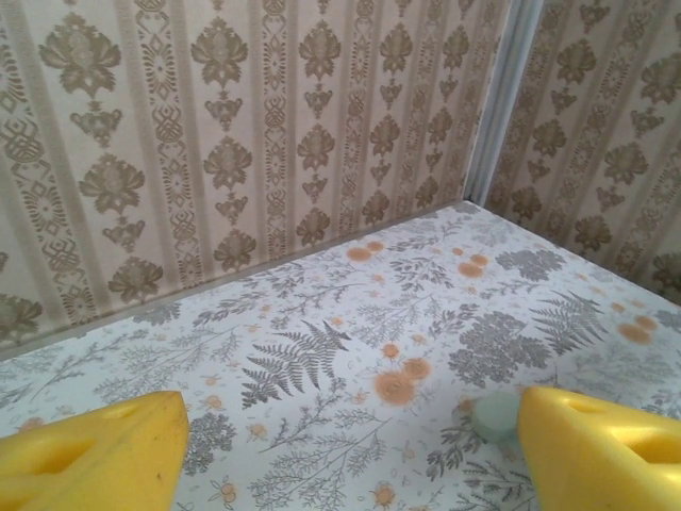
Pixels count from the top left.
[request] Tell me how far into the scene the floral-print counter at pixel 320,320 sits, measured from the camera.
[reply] approximately 543 mm
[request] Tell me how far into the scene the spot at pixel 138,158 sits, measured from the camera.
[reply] approximately 478 mm
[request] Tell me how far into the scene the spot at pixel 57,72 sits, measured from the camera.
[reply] approximately 396 mm
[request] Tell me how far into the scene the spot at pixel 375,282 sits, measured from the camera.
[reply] approximately 622 mm
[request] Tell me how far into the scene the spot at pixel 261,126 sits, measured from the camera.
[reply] approximately 555 mm
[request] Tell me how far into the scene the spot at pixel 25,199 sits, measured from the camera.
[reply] approximately 428 mm
